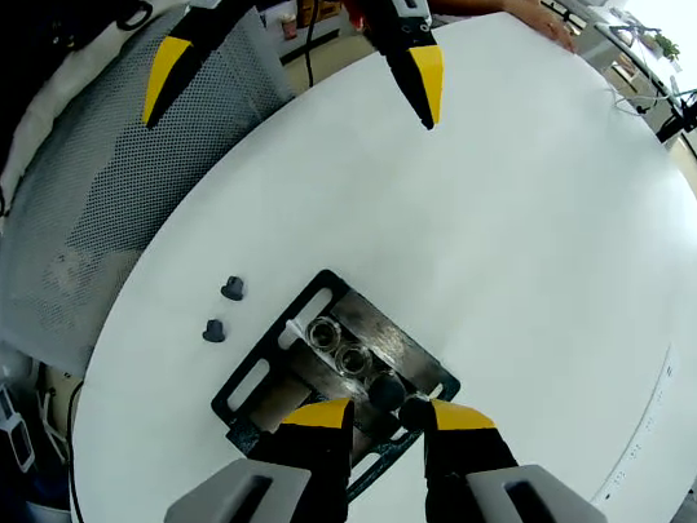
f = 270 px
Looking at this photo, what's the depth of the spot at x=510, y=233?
Approx. 0.210 m.

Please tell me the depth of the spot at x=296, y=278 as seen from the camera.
Approx. 0.209 m.

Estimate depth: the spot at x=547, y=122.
Approx. 0.243 m.

